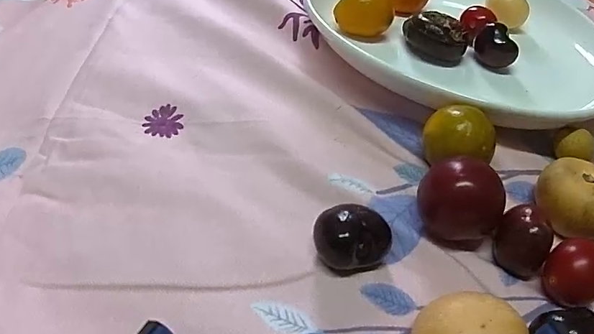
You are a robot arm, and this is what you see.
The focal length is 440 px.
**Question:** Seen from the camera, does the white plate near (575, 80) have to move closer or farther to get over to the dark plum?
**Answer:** closer

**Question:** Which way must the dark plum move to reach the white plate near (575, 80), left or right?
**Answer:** right

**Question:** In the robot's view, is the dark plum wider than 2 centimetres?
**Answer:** yes

